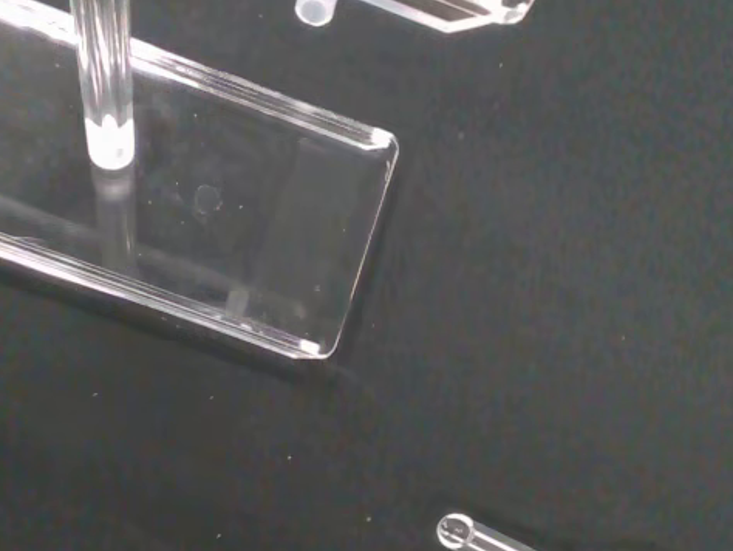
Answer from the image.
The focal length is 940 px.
**Question:** does the point at x=712, y=398 sit further than 74 cm away from the lens
(yes/no)
**Answer:** no

**Question:** For this image, is the point at x=347, y=350 less than 20 cm away from the camera? (yes/no)
**Answer:** no

**Question:** I'd like to know the distance between the point at x=392, y=279 and the base plate at x=217, y=212.
**Answer:** 6.9 cm

